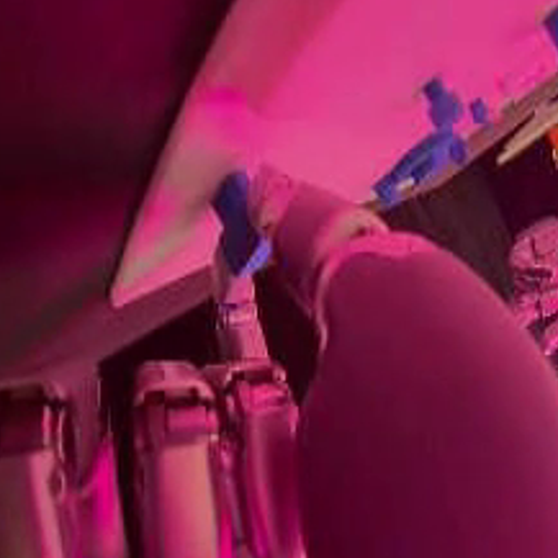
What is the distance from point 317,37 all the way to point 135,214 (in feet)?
0.242

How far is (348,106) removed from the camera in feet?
0.296

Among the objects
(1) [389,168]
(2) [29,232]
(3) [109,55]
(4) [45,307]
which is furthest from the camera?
(1) [389,168]

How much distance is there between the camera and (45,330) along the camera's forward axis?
0.124 m

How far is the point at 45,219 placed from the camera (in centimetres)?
8.0

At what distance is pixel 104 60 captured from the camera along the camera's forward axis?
0.058 meters

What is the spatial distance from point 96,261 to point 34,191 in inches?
1.77

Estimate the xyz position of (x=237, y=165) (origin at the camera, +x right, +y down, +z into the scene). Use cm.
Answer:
(-1.4, -3.1, 11.7)

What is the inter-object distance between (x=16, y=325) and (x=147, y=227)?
0.188 ft

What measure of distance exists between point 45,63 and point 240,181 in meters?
0.071

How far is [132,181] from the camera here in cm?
9.3

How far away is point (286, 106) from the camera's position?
7.4 centimetres

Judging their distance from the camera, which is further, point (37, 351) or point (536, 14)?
point (37, 351)

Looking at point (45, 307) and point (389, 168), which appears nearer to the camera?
point (45, 307)

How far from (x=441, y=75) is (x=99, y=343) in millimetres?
191

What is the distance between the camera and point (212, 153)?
0.101 m

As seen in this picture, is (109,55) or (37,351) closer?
(109,55)

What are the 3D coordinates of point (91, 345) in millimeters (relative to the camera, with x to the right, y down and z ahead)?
(-103, 27, 174)

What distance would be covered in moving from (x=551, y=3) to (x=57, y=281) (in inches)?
7.53

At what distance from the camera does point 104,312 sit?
0.152 m

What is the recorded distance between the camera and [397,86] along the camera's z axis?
0.313 ft

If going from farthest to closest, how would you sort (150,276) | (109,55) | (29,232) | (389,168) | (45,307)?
(389,168)
(150,276)
(45,307)
(29,232)
(109,55)

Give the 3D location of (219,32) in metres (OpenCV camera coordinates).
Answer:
(-0.013, -0.042, 0.068)
